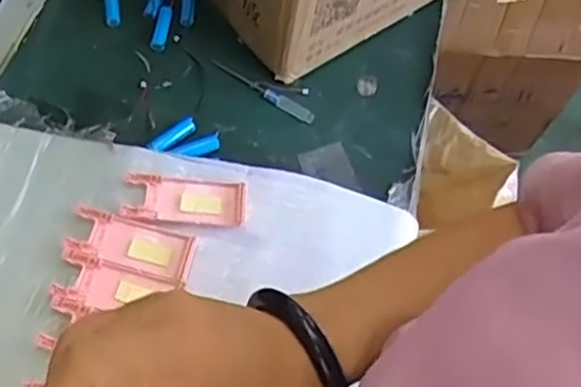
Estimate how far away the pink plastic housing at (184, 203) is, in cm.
59.9
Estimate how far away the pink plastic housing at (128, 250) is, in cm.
58.0
